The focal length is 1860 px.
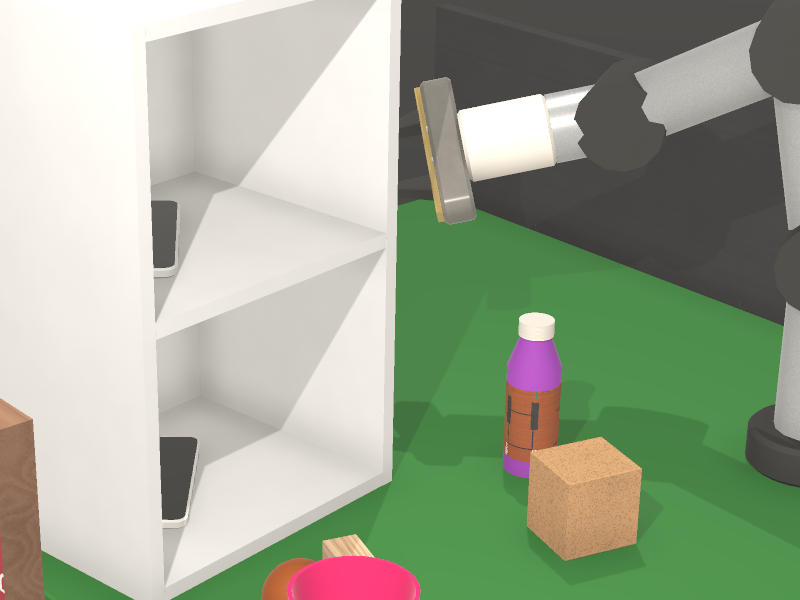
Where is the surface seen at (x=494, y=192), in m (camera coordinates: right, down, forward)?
(0.110, -0.126, 2.178)

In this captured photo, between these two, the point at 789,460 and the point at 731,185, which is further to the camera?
the point at 731,185

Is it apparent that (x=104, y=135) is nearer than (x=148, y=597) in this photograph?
Yes

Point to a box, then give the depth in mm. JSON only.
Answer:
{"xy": [583, 498], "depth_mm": 1447}

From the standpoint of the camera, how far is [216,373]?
167.3 cm

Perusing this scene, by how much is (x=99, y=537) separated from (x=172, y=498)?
0.351 ft

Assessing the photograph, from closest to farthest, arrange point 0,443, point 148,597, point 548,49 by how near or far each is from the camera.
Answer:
point 0,443
point 148,597
point 548,49

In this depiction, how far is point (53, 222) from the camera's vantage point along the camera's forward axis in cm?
133.1

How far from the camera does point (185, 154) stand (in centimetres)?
160.0

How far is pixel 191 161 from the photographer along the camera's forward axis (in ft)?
5.276

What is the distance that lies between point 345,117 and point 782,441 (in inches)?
18.36

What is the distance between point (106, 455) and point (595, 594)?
38.4 centimetres

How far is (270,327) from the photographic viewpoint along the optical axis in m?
1.607

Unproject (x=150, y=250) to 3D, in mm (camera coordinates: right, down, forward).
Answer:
(-172, -34, 1285)

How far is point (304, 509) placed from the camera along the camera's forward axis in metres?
1.506

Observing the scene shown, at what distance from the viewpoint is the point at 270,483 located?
5.071 ft

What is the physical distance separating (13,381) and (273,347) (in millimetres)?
267

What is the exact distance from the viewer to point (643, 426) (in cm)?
168.4
